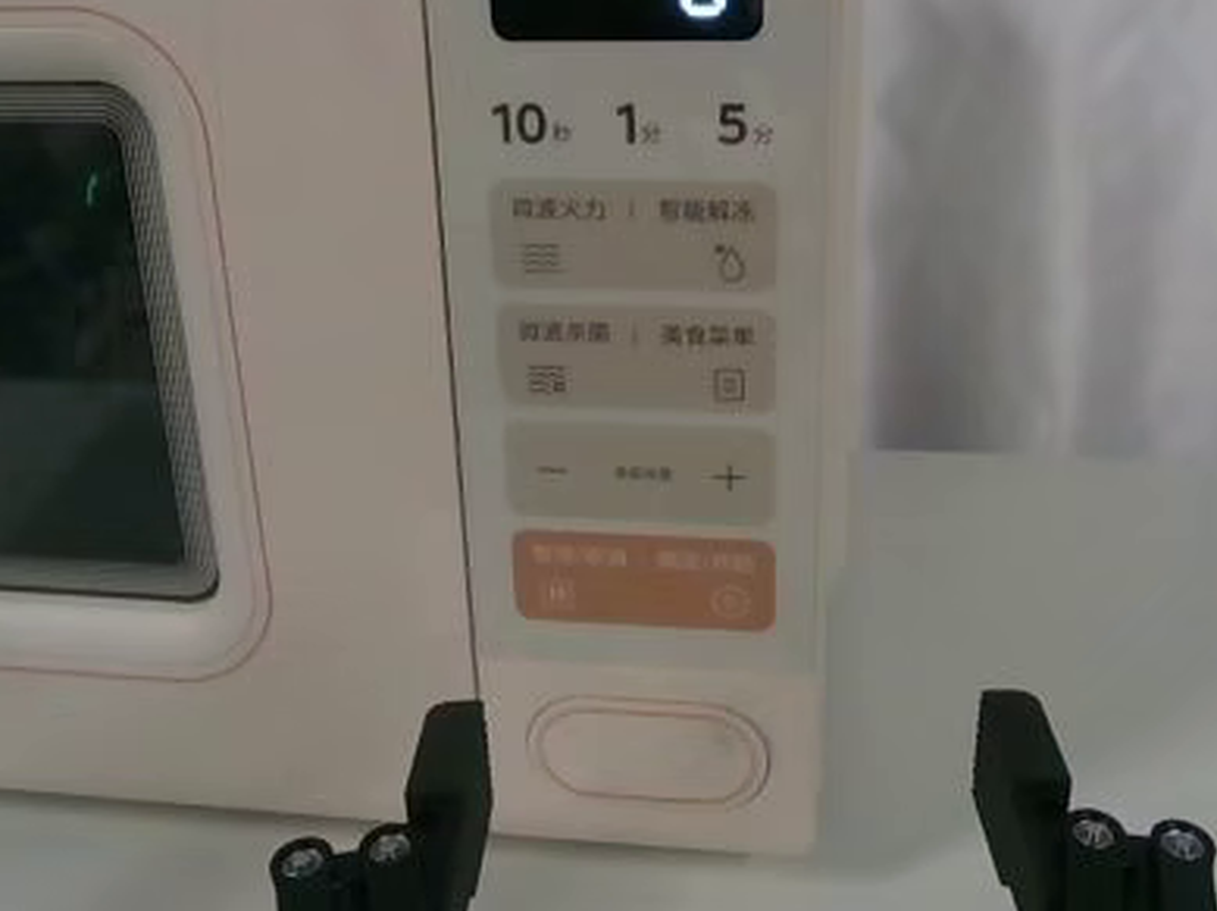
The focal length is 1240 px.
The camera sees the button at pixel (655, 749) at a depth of 29.5 cm.
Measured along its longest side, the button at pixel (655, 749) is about 5.7 cm.
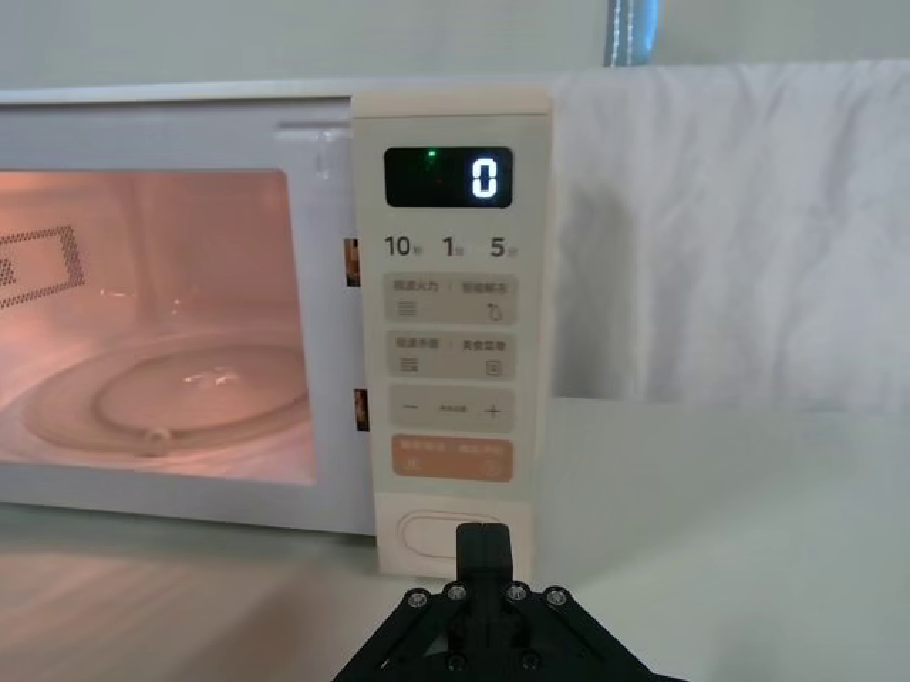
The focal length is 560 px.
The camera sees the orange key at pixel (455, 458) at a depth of 27.4 cm.
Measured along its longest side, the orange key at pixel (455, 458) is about 5.9 cm.
